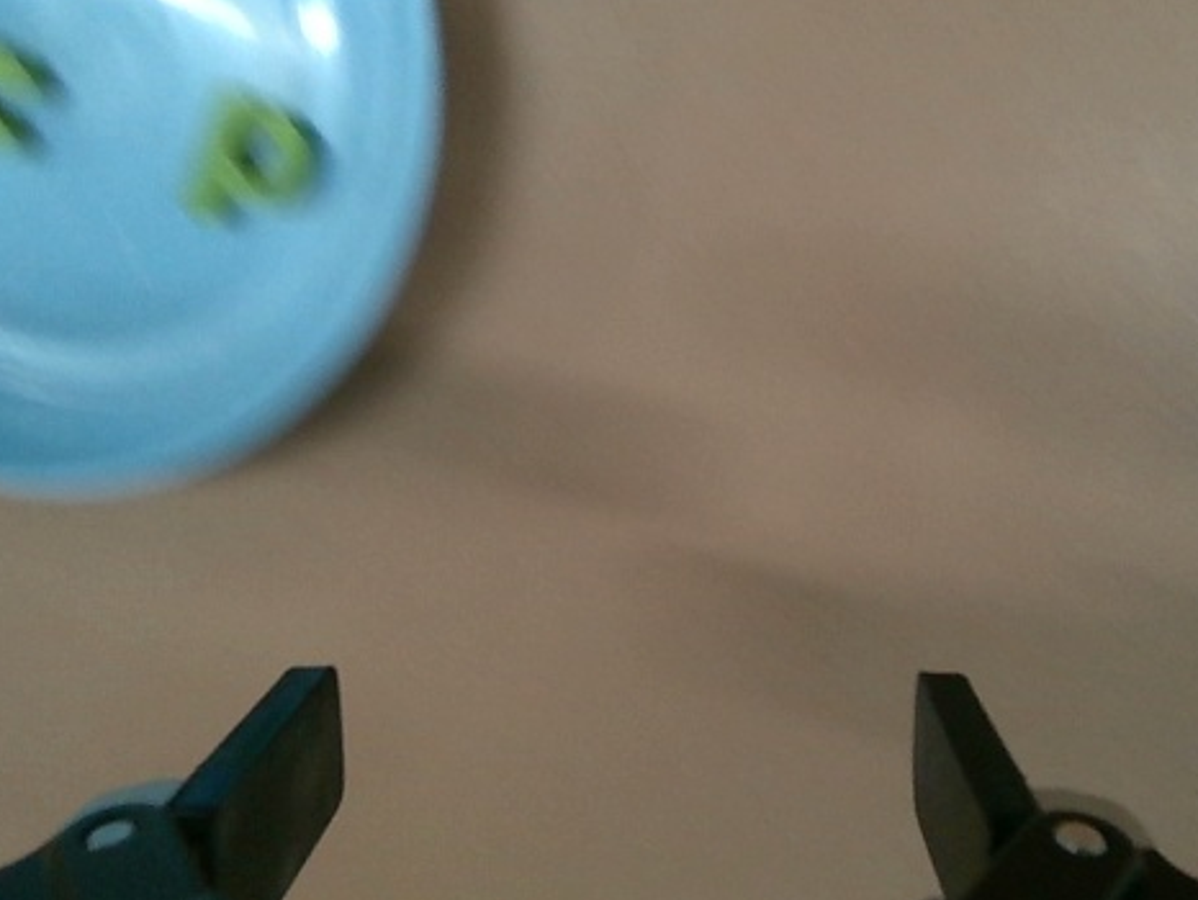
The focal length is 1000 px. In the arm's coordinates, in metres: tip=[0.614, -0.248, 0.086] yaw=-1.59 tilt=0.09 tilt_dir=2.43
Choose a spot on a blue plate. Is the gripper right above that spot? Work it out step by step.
Blue plate: pixel (114, 420)
Going straight down, the gripper lands at: (670, 539)
Gap right in the image ≈ -0.135 m
Gap up in the image ≈ 0.035 m
Image right, in the arm's axes = (cos(yaw), sin(yaw)) = (cos(-1.59), sin(-1.59)) = (-0.019, -1.000)
Image up, in the arm's axes = (-sin(yaw), cos(yaw)) = (1.000, -0.019)
Move = gap right × image right + gap up × image up = -0.135 × (-0.019, -1.000) + 0.035 × (1.000, -0.019) = (0.038, 0.134) m
Target = tip + move = (0.614, -0.248) + (0.038, 0.134) = (0.652, -0.114) m
Distance to move = √(0.038² + 0.134²) = 0.139 m
Lined up (within 0.02 m)? 0.139 ≥ 0.02, so no
